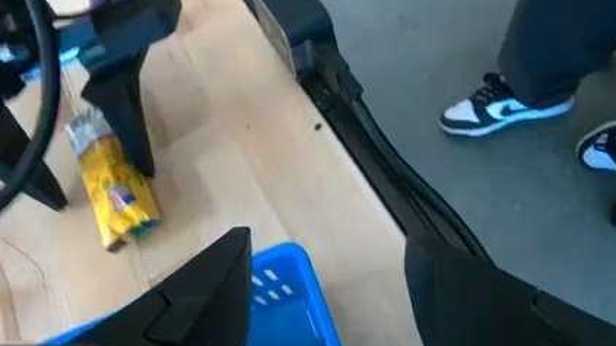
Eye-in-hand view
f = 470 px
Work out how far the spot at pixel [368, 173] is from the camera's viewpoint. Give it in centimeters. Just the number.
25.8
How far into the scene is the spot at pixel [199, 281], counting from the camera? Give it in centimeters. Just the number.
7.7
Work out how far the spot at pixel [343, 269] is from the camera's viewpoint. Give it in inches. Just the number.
9.6
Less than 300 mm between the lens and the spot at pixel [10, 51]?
yep
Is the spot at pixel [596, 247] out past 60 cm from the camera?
yep
